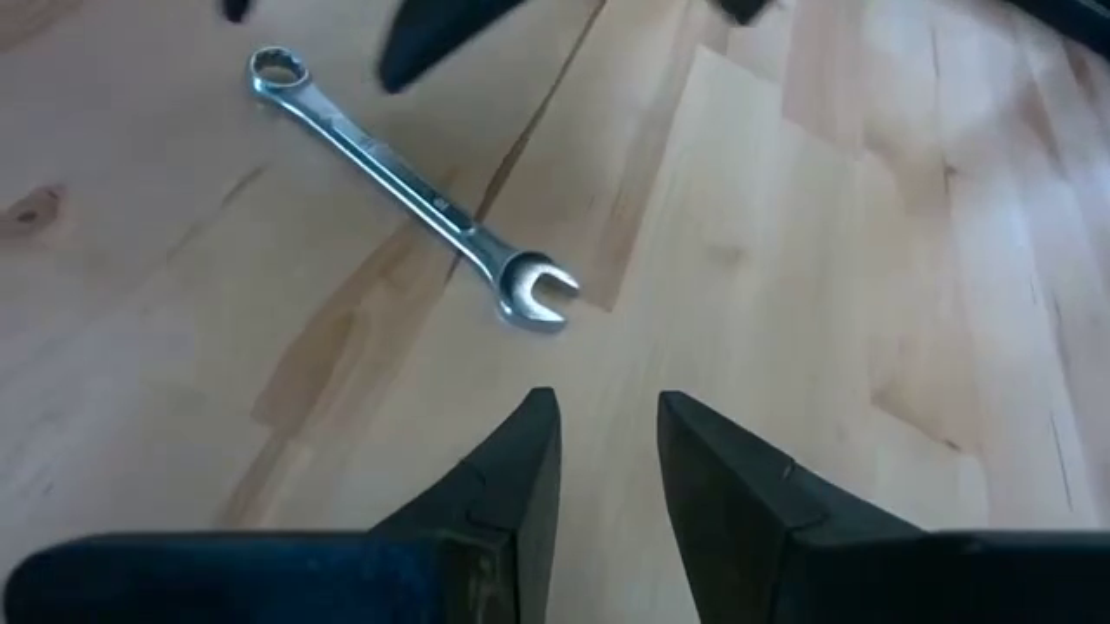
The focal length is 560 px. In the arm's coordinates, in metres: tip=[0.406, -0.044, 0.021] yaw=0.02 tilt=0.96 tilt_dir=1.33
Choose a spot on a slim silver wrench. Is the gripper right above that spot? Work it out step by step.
Slim silver wrench: at (408, 179)
Spot straight below the gripper: (564, 456)
Gap right in the picture ≈ -0.047 m
Gap up in the picture ≈ 0.070 m
Picture right, in the arm's axes = (cos(yaw), sin(yaw)) = (cos(0.02), sin(0.02)) = (1.000, 0.020)
Picture up, in the arm's axes = (-sin(yaw), cos(yaw)) = (-0.020, 1.000)
Move = gap right × picture right + gap up × picture up = -0.047 × (1.000, 0.020) + 0.070 × (-0.020, 1.000) = (-0.048, 0.069) m
New position = tip + move = (0.406, -0.044) + (-0.048, 0.069) = (0.358, 0.025) m
Distance to move = √((-0.048)² + 0.069²) = 0.084 m
Lined up (within 0.02 m)? 0.084 ≥ 0.02, so no
